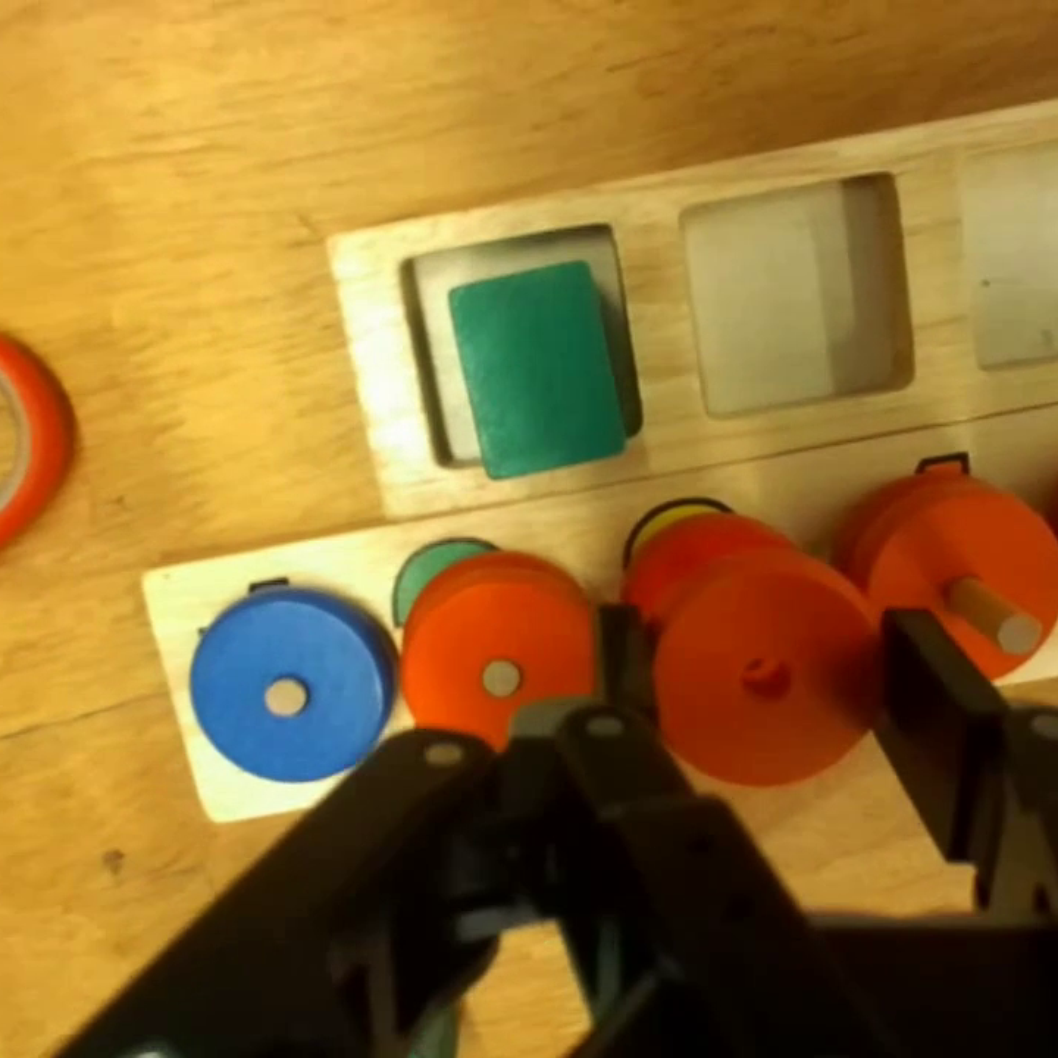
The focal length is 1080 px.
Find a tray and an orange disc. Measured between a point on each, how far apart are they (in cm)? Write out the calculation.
Tray: pixel (933, 294), depth ~ 19.6 cm
Orange disc: pixel (766, 726), depth ~ 16.5 cm
Gap in the image plane ~ 8.2 cm
Depth gap = 19.6 - 16.5 = 3.1 cm
Total distance = sqrt(gap in the image plane**2 + depth gap**2) = sqrt(8.2**2 + 3.1**2) = 8.8 cm
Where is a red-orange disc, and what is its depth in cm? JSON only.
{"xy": [933, 542], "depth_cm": 18.6}
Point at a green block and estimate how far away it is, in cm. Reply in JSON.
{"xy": [538, 368], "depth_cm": 17.5}
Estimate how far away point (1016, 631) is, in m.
0.17
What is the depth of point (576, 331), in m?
0.17
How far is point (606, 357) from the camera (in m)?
0.17
